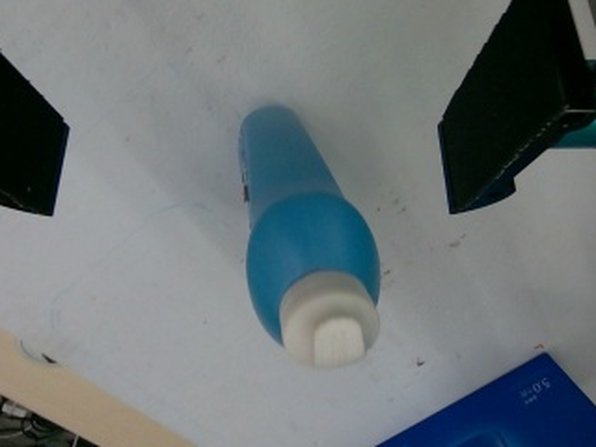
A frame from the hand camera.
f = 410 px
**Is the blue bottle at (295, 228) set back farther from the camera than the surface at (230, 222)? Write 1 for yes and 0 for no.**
0

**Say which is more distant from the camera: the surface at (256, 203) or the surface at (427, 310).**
the surface at (427, 310)

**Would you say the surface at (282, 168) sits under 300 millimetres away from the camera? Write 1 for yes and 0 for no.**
1

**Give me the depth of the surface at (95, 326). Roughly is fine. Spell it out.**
three hundred forty-six millimetres

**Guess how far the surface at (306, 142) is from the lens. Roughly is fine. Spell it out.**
two hundred nine millimetres

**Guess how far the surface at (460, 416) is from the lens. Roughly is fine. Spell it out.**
four hundred forty-seven millimetres

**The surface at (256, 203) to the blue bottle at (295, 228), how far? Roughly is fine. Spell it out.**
thirty-two millimetres

